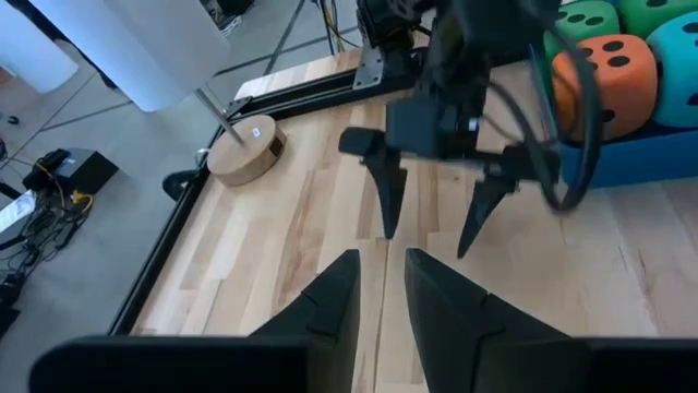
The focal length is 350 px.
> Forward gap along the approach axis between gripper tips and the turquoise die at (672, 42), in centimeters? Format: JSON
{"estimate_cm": 25.5}
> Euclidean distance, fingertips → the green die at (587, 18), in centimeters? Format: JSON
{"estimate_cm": 43.6}
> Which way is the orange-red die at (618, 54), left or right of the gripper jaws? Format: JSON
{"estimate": "right"}
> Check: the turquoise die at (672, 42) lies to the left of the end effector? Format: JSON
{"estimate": false}
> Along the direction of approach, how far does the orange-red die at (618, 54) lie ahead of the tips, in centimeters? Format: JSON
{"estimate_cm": 27.0}
